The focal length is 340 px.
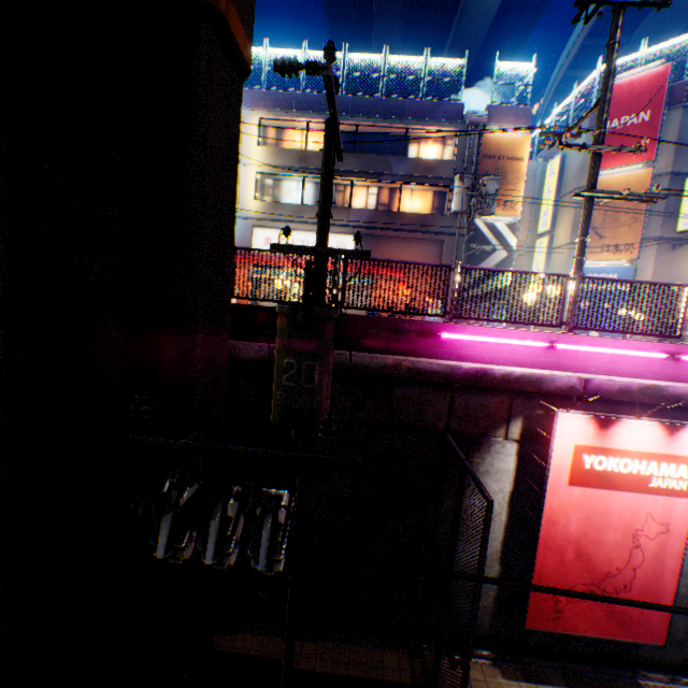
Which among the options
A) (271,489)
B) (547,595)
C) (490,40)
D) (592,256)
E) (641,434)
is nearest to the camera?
(271,489)

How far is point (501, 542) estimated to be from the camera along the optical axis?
726 cm

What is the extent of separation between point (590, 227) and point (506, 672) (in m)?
19.8

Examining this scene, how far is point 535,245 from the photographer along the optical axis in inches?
882

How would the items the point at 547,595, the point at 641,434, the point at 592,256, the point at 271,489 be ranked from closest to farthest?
the point at 271,489, the point at 641,434, the point at 547,595, the point at 592,256

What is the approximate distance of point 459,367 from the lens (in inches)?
264

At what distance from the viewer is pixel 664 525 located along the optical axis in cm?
634

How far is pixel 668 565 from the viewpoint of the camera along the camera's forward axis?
6.42 m

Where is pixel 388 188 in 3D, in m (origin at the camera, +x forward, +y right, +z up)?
(20.55, 2.66, 9.28)

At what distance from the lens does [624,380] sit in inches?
260

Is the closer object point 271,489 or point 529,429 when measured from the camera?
point 271,489

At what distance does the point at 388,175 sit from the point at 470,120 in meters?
5.05

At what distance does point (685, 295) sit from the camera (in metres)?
7.31

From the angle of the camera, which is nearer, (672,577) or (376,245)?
(672,577)

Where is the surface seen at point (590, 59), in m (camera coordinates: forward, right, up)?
(30.45, 21.84, 25.17)

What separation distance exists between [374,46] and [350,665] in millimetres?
40677

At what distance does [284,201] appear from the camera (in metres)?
21.0

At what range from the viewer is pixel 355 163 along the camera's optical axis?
19.5 m

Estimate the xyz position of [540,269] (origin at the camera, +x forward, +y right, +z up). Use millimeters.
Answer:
(21562, 12297, 4683)

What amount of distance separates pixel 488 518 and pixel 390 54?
39.4m

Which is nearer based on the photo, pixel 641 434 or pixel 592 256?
pixel 641 434

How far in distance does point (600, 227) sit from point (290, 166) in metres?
17.1

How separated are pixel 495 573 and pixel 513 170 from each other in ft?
64.0
